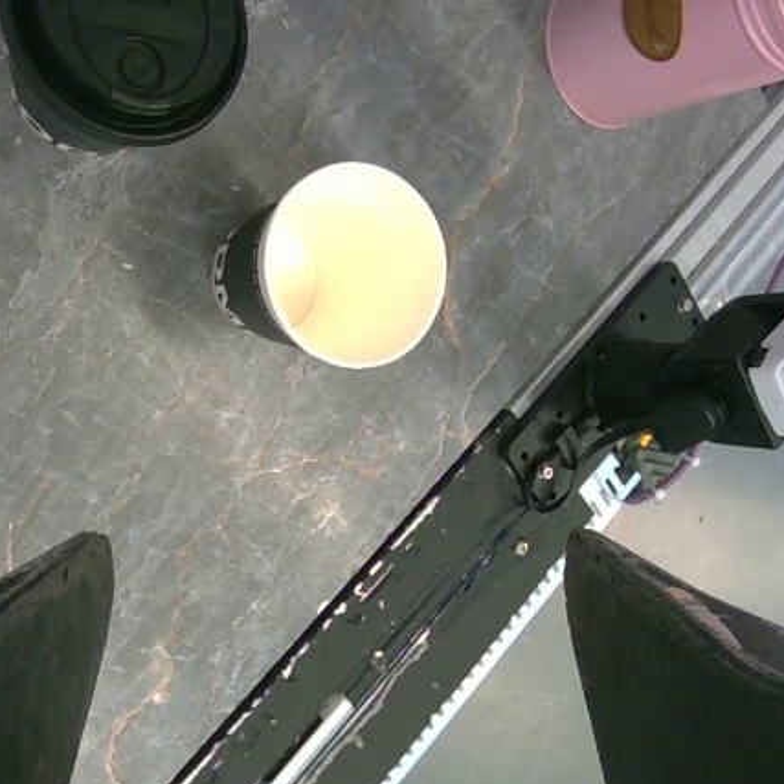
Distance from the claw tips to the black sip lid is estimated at 21.2 cm.
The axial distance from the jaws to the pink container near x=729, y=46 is 34.3 cm.
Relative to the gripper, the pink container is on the right.
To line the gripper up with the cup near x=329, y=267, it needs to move 0.5 cm left.
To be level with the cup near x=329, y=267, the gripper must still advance 26.5 cm.
